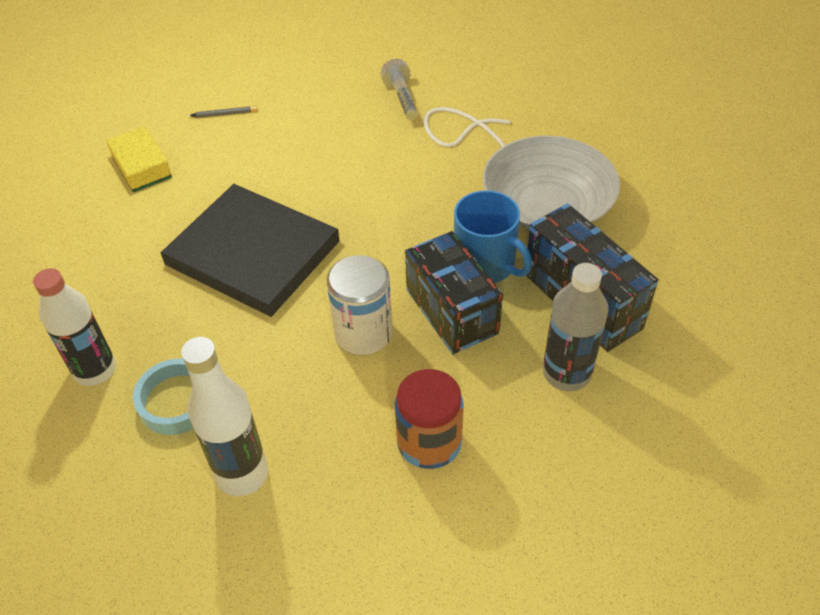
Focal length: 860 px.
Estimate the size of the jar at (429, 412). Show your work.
Actual span ≈ 11.4 cm
Opposite edges: (429, 369), (429, 468)
Span in pixels = 468 - 369 = 99 px
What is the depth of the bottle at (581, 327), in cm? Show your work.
Actual span ≈ 5.8 cm
Opposite edges: (550, 321), (602, 332)
Span in pixels = √((602 - 550)² + (332 - 321)²) = 53 px
Depth = focal length × actual span / span in pixels = 860 × 5.8 / 53 = 94.1 cm
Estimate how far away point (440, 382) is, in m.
0.920
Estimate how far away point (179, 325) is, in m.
1.106
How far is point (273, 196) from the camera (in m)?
1.255
